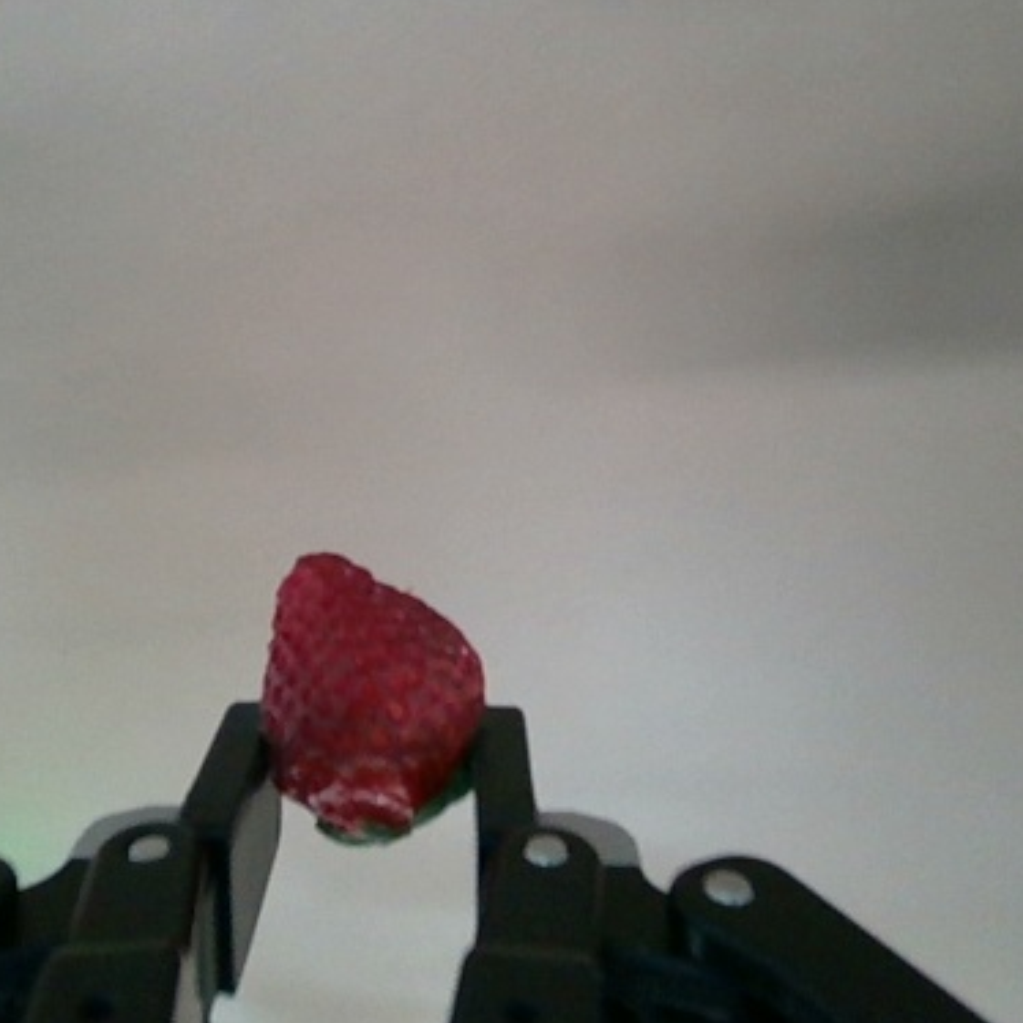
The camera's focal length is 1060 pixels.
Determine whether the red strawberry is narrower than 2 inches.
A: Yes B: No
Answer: A
